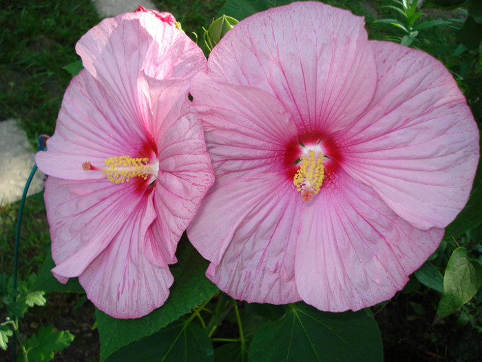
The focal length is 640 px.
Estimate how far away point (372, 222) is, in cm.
45.8
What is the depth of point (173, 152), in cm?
43.8
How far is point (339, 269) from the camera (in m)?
0.459
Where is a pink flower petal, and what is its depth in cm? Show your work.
Location: (414, 139)
Opposite edges: (399, 45), (430, 227)
Size in the image = √((430 - 399)² + (227 - 45)²) = 185 px
Physical size ≈ 12.5 cm
Distance = focal length · physical size / size in the image = 640 · 12.5 / 185 = 43.2 cm
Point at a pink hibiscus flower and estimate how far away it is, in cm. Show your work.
Location: (127, 163)
Opposite edges: (110, 314), (141, 12)
Size in the image = √((141 - 110)² + (314 - 12)²) = 304 px
Physical size ≈ 22.6 cm
Distance = focal length · physical size / size in the image = 640 · 22.6 / 304 = 47.6 cm
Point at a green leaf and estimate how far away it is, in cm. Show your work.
Location: (169, 312)
Opposite edges: (101, 351), (207, 264)
Size in the image = √((207 - 101)² + (351 - 264)²) = 137 px
Physical size ≈ 10.7 cm
Distance = focal length · physical size / size in the image = 640 · 10.7 / 137 = 50.0 cm
